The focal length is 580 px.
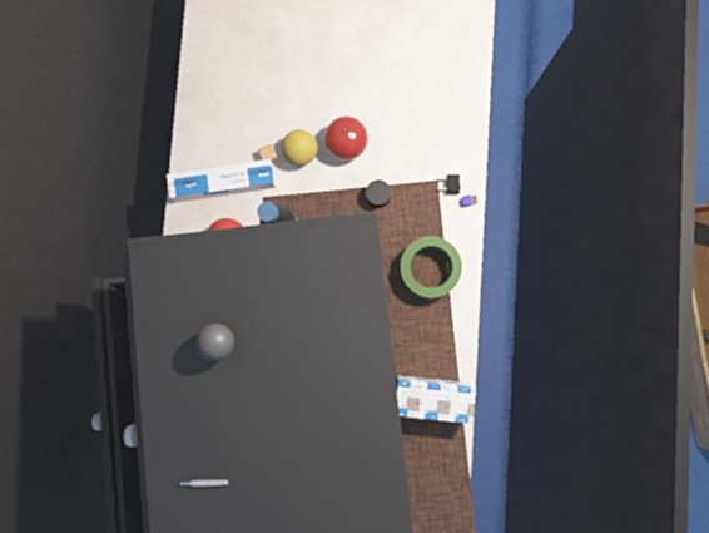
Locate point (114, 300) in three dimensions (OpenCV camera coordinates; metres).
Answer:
(-0.385, 0.055, 0.928)

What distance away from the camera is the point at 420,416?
0.97 m

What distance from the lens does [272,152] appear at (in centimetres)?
108.2

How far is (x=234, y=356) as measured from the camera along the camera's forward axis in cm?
67.2

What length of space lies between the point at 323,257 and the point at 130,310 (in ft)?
0.79

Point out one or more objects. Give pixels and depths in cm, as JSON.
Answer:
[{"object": "cylinder", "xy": [378, 193], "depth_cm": 105.7}, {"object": "box", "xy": [436, 399], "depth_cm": 97.6}, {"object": "ball", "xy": [214, 341], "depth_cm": 63.3}]

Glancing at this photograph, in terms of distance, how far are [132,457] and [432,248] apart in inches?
24.56

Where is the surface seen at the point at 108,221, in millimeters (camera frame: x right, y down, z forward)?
(-496, -91, 1169)

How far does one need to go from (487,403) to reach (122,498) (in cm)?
131.7

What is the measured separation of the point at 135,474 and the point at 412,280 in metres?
0.56

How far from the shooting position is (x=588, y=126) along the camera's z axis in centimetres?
135.7

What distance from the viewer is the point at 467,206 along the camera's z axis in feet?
3.54

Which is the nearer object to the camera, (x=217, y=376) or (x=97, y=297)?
(x=217, y=376)

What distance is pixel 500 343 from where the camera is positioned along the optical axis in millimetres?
1936

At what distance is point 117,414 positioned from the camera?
891 mm

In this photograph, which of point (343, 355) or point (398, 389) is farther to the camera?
point (398, 389)

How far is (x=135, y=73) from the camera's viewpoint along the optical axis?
4.123 ft

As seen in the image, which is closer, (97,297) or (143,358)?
(143,358)
